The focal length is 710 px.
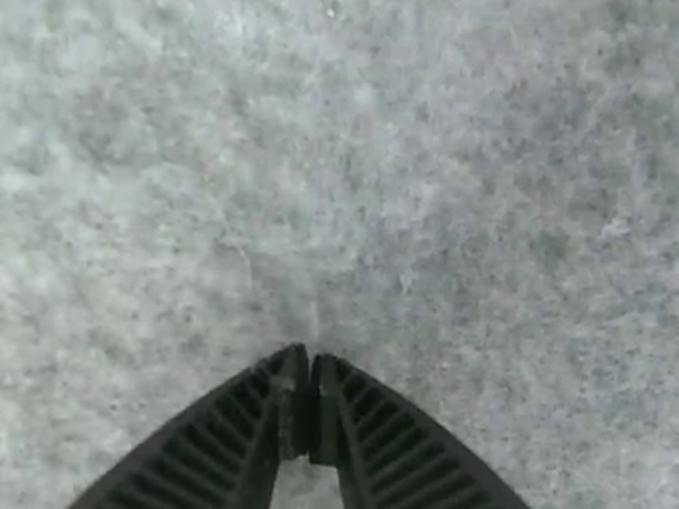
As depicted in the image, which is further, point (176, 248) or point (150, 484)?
point (176, 248)

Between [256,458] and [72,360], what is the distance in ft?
0.127

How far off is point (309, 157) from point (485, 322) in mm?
43

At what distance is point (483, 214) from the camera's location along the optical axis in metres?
0.122

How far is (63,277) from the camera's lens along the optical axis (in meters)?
0.115

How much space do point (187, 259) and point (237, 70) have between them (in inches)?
1.25

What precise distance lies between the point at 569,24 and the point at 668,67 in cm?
1.9

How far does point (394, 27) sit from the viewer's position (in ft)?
0.377

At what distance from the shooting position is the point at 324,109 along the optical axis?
0.116 metres

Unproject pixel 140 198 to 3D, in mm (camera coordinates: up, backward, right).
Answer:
(9, -115, -32)

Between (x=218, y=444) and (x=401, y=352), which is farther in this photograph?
(x=401, y=352)

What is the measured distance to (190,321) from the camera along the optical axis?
0.119 meters

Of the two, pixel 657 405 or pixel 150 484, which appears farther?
pixel 657 405

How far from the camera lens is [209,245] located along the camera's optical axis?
4.61 inches

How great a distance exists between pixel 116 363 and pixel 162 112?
0.042 m

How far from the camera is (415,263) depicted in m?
0.122

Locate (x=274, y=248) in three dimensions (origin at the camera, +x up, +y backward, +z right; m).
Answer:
(0.001, -0.118, -0.011)

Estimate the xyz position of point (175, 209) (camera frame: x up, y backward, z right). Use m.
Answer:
(0.007, -0.115, -0.027)

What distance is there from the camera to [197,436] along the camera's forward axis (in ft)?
0.329

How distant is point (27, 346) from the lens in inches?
4.59

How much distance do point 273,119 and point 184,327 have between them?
0.038 metres
